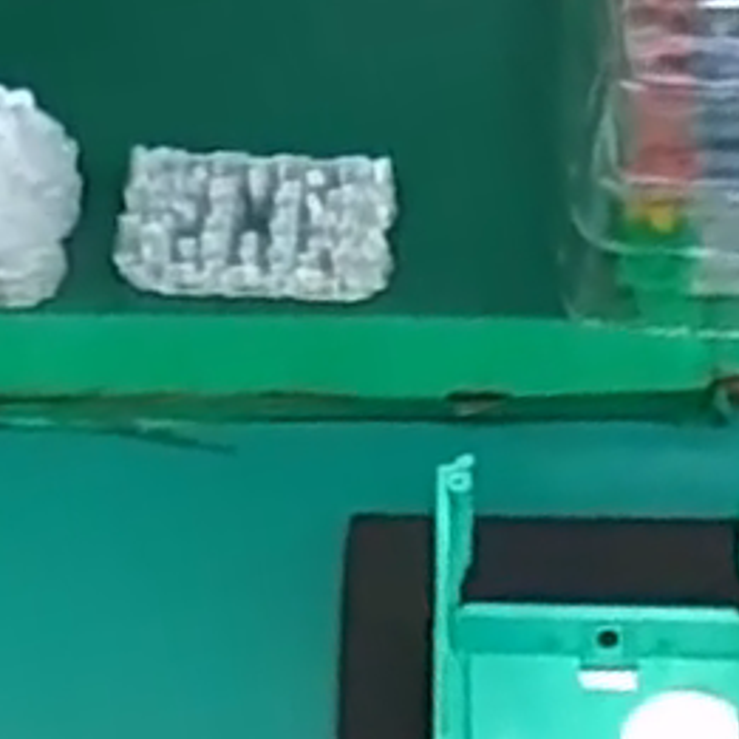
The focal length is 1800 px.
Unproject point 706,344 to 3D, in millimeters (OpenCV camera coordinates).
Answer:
(80, -6, 427)

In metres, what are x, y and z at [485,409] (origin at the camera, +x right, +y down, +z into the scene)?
(0.027, 0.009, 0.426)

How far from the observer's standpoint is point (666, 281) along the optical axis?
43.4 cm

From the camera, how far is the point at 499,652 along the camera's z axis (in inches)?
15.55

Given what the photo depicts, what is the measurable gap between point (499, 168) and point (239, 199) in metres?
0.07

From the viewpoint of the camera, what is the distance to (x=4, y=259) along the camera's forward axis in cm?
43.2

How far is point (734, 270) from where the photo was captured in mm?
433

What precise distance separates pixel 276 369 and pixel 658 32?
5.03 inches

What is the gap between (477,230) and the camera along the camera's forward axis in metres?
0.45

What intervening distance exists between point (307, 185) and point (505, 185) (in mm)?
49

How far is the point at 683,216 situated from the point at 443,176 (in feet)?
0.20

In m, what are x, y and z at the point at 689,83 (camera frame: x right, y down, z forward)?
(0.079, -0.070, 0.440)

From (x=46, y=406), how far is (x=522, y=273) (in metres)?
0.12

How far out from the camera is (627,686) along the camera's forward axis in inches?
15.46

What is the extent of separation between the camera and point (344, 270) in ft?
1.43

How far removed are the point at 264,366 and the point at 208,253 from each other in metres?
0.03

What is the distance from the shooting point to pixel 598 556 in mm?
430

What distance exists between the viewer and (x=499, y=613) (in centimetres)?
39.7
